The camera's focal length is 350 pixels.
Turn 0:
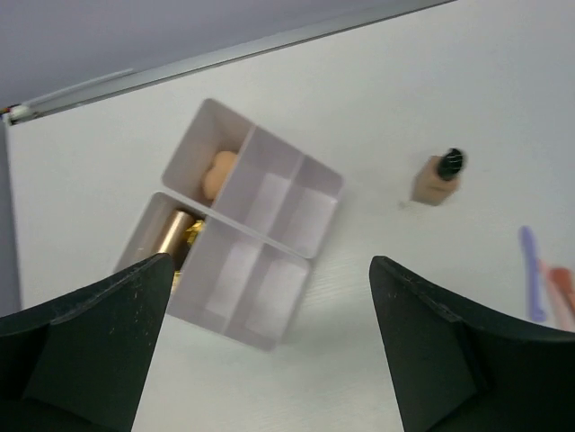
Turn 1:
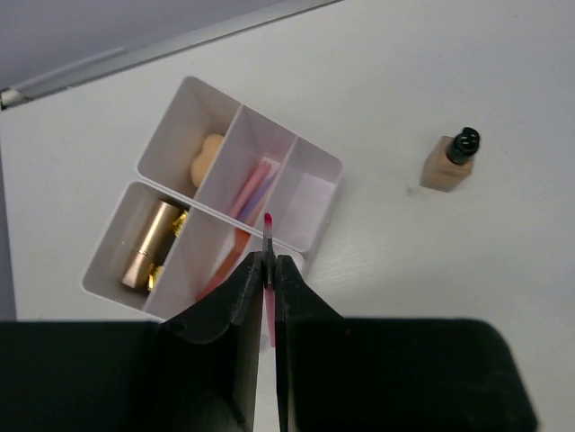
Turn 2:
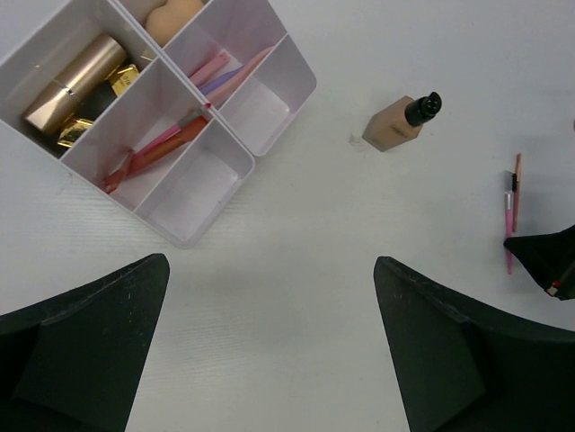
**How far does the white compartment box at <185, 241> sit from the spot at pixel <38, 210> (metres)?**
Roughly 0.129 m.

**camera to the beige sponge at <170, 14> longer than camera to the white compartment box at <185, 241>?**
Nope.

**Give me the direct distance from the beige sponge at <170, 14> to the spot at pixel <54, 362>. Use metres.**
Roughly 0.281 m.

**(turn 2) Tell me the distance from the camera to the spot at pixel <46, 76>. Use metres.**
Roughly 0.223 m.

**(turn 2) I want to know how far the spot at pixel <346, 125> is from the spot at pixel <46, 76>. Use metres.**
Roughly 0.281 m.

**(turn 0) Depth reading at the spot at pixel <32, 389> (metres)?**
Roughly 0.068 m.

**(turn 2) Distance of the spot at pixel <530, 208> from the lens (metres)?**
Roughly 0.466 m.

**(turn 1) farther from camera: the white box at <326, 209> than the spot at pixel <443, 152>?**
Yep.

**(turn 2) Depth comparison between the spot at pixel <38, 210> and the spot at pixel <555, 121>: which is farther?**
The spot at pixel <555, 121>.

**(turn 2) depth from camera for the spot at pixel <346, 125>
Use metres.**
Roughly 0.394 m.

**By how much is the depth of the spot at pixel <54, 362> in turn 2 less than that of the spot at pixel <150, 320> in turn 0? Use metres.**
0.050 m.

